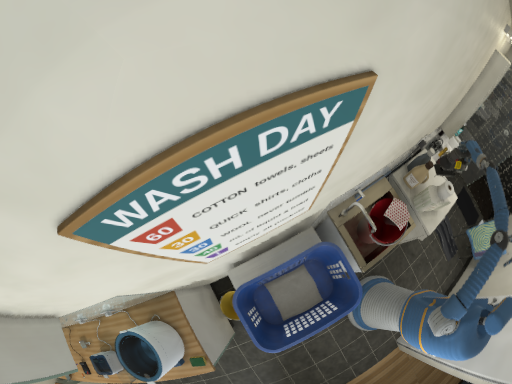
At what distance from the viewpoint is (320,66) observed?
0.535 ft

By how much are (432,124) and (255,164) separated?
4.144ft

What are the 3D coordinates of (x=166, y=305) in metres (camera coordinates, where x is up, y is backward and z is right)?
(-0.727, -1.020, -0.573)

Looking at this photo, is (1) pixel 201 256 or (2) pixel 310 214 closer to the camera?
(1) pixel 201 256

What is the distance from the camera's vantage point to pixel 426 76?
26.8cm

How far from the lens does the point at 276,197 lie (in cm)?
40.2

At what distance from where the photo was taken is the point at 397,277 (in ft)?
5.499

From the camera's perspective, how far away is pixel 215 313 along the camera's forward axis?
146.2cm

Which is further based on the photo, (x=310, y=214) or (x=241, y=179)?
(x=310, y=214)

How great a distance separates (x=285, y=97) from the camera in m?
0.177

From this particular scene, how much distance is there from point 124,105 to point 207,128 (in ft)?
0.258

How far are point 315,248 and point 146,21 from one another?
94.4cm

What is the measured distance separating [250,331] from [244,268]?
41.5cm

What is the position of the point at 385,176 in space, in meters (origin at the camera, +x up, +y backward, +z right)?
(0.119, -1.279, 0.996)

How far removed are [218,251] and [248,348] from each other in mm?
1731

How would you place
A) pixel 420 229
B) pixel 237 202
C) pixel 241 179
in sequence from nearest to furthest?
1. pixel 241 179
2. pixel 237 202
3. pixel 420 229

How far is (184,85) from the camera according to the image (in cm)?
12.3

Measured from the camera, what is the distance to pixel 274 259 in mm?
1122

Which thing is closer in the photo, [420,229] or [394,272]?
[420,229]

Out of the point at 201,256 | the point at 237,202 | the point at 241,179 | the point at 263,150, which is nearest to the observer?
the point at 263,150

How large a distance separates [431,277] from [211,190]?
2.831 meters

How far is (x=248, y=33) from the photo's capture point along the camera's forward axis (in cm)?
10.7

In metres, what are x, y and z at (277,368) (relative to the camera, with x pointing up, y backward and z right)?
(-1.840, -1.451, 0.224)
